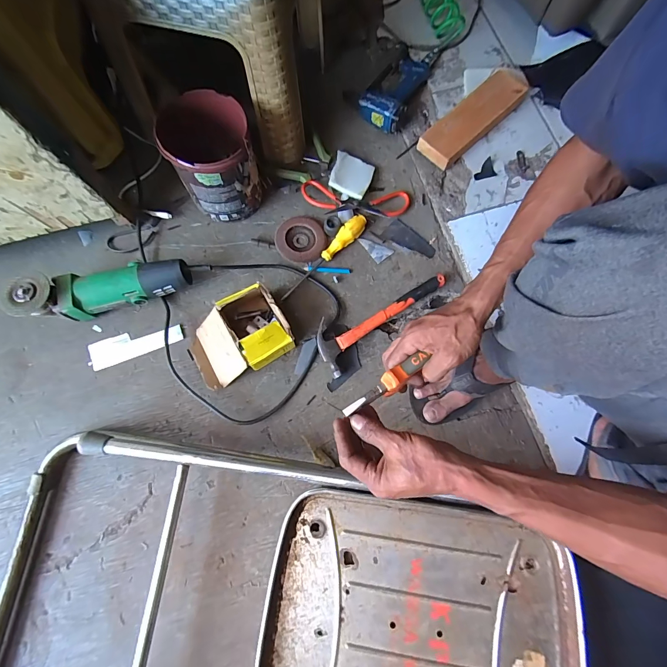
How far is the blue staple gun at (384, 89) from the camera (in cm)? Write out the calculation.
Edge pixels: (365, 120), (428, 60)
True span ≈ 18.3 cm
Apparent span = √((428 - 365)² + (120 - 60)²) = 87 px
Focal length ≈ 340 px
Distance = focal length · true span / apparent span = 340 · 18.3 / 87 = 71.5 cm
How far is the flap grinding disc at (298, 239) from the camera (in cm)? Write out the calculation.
Edge pixels: (274, 239), (328, 239)
True span ≈ 10.2 cm
Apparent span = 328 - 274 = 54 px
Distance = focal length · true span / apparent span = 340 · 10.2 / 54 = 64.2 cm
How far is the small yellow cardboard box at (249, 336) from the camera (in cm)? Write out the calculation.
Edge pixels: (192, 359), (282, 312)
True span ≈ 16.4 cm
Apparent span = √((282 - 192)² + (359 - 312)²) = 102 px
Distance = focal length · true span / apparent span = 340 · 16.4 / 102 = 54.7 cm
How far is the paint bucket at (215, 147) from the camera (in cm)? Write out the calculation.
Edge pixels: (214, 90), (214, 220)
True span ≈ 22.6 cm
Apparent span = 220 - 90 = 130 px
Distance = focal length · true span / apparent span = 340 · 22.6 / 130 = 59.1 cm
